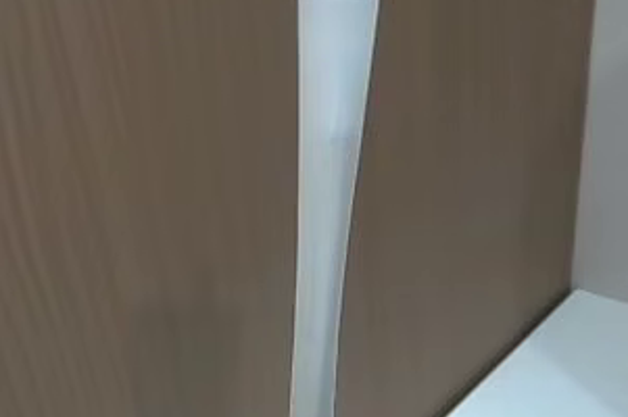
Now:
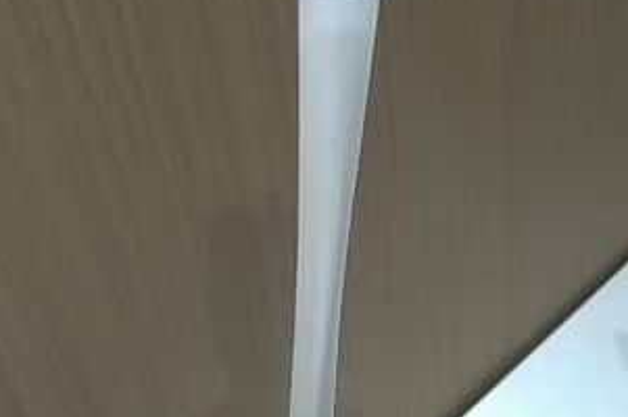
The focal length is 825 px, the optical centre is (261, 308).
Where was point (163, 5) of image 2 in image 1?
[57, 199]
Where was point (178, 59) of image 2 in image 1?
[69, 240]
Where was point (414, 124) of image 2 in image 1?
[278, 276]
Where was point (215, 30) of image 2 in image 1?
[102, 215]
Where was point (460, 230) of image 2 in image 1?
hidden
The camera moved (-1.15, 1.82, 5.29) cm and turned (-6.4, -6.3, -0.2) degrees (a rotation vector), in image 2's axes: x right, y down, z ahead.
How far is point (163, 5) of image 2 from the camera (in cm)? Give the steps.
Same point in image 1: (57, 199)
Lens distortion: small
Corrected for the turn = (57, 199) rotated by (6.4, 6.3, 0.2) degrees = (148, 106)
Parallax in y = 106 - 5 = 101 px
Pixels from centre = 106 - 308 = -202 px
Depth = (focal length * move down - pixels from centre * move ahead) / parallax = (825 * 1.82 - (-202) * 5.29) / 101 = (1501.5 - (-1068.58)) / 101 = 2570.08 / 101 = 25.4 cm
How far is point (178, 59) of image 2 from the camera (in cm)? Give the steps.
Same point in image 1: (69, 240)
Lens distortion: small
Corrected for the turn = (69, 240) rotated by (6.4, 6.3, 0.2) degrees = (161, 148)
Parallax in y = 148 - 59 = 89 px
Pixels from centre = 148 - 308 = -160 px
Depth = (focal length * move down - pixels from centre * move ahead) / parallax = (825 * 1.82 - (-160) * 5.29) / 89 = (1501.5 - (-846.4)) / 89 = 2347.9 / 89 = 26.4 cm
